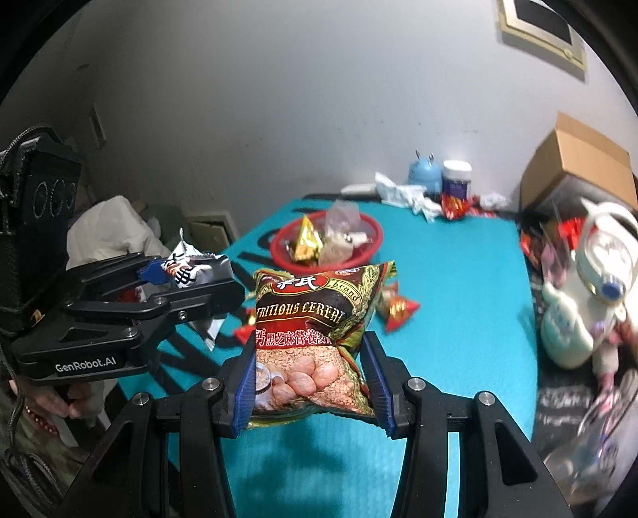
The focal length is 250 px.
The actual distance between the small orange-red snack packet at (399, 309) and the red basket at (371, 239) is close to thirteen centimetres.
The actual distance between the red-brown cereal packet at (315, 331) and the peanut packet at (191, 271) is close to eight centimetres.
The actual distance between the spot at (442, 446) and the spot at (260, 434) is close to twenty-three centimetres.
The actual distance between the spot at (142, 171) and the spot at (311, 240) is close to one hundred forty-six centimetres.
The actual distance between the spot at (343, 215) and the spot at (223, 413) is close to thirty-four centimetres.
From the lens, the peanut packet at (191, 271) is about twelve centimetres away.
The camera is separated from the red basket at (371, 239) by thirty-seven centimetres.
